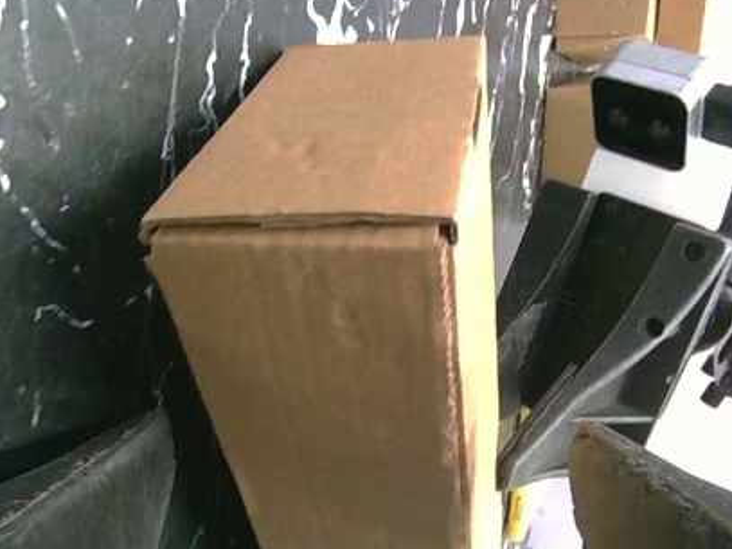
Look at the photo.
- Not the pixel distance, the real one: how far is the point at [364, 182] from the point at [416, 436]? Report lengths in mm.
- 44 millimetres
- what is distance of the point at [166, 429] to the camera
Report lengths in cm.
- 13.8 centimetres
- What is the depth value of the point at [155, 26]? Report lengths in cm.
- 14.2 centimetres
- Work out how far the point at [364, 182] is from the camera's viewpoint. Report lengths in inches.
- 4.4 inches
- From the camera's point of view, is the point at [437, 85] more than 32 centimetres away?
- no
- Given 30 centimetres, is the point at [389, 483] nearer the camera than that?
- yes
